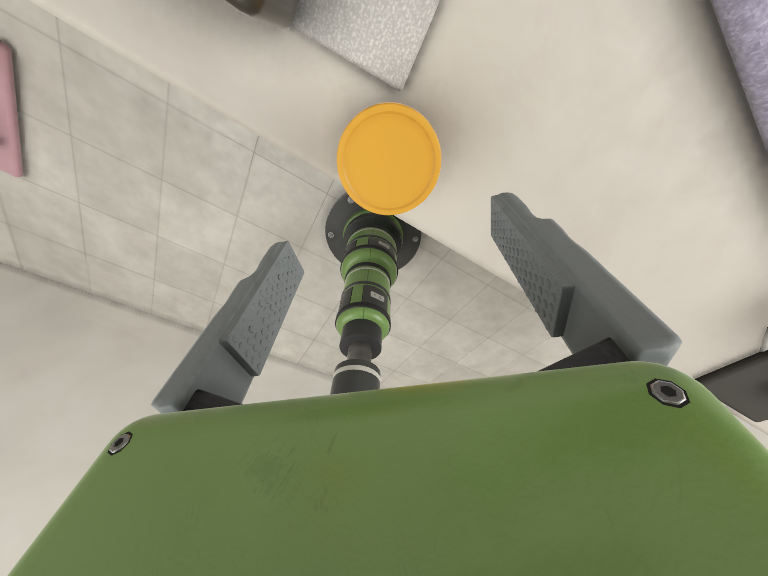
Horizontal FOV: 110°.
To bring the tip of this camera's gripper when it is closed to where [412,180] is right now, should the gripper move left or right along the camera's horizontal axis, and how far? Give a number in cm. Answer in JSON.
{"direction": "right", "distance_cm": 2.3}

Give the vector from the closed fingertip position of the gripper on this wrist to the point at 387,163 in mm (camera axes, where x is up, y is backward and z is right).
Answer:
(81, -91, 1)

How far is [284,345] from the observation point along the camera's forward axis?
5.720 ft

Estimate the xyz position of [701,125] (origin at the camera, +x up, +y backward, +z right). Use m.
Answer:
(0.167, -0.278, 0.325)

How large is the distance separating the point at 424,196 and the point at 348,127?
0.086 metres

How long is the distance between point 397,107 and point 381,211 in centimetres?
8.4

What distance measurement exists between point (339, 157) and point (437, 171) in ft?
0.280

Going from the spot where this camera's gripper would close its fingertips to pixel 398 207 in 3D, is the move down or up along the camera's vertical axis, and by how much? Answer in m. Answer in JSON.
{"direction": "up", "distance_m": 0.050}

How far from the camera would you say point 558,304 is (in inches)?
3.09

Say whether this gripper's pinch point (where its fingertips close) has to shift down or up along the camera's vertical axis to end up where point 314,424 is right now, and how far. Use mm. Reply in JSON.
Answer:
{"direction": "down", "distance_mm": 50}

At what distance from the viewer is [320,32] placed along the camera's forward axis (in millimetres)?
236

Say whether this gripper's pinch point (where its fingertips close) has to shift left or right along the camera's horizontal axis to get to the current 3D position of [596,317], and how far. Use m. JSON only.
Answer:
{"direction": "right", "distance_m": 0.050}

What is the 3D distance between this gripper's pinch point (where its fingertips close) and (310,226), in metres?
1.146

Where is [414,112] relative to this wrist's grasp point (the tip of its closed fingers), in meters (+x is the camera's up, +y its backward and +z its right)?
(0.109, -0.065, 0.021)

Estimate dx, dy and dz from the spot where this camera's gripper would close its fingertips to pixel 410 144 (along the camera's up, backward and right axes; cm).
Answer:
(9.3, -8.1, 2.0)

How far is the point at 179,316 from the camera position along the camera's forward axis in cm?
159.8

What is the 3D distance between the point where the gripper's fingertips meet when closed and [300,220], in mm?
1148

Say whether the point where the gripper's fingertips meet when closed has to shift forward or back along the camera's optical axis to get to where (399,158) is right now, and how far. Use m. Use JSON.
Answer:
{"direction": "forward", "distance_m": 0.088}

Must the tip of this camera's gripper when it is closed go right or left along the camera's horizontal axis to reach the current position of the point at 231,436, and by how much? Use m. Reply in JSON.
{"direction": "left", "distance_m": 0.029}

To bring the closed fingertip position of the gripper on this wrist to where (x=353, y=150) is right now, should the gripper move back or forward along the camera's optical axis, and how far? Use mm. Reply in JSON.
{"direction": "forward", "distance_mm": 85}
